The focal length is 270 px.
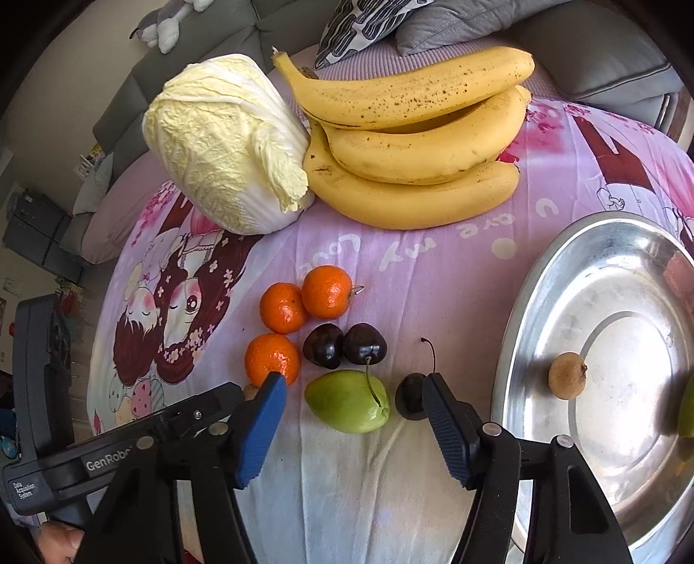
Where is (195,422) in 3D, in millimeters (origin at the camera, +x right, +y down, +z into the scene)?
(-88, 66, 121)

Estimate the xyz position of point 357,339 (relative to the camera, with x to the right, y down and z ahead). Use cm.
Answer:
(0.3, 2.1, 16.2)

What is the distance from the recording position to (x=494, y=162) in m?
0.164

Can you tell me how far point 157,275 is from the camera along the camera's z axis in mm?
298

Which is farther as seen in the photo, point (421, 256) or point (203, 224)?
point (203, 224)

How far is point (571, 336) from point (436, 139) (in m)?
0.153

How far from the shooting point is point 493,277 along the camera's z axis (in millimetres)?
157

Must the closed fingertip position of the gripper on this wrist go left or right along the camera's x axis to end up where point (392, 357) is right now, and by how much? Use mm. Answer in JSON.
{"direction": "right", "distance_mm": 25}

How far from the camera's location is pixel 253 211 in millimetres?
184

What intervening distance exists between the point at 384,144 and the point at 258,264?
6.04 inches

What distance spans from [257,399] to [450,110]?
0.198 metres

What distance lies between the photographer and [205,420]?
0.423ft

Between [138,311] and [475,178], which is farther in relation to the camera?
[138,311]

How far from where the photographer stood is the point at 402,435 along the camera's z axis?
0.150 m

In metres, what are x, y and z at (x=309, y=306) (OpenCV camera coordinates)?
(-0.028, 0.000, 0.175)

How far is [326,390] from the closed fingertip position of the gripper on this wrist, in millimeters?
30

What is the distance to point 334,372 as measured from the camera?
15.9 centimetres

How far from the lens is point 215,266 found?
25.7cm

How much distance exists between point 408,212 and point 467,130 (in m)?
0.074

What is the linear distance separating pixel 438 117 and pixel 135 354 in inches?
17.41

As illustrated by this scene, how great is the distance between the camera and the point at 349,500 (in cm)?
14.3

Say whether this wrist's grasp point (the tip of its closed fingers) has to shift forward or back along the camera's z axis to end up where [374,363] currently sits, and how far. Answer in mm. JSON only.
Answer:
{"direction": "forward", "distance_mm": 35}

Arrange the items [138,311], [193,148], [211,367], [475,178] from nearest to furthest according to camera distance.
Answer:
[193,148] < [475,178] < [211,367] < [138,311]

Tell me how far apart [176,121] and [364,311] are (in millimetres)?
176

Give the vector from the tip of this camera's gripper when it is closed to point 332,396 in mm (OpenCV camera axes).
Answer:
(-12, 16, 18)

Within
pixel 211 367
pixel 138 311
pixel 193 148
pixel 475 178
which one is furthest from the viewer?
pixel 138 311

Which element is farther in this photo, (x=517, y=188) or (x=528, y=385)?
(x=517, y=188)
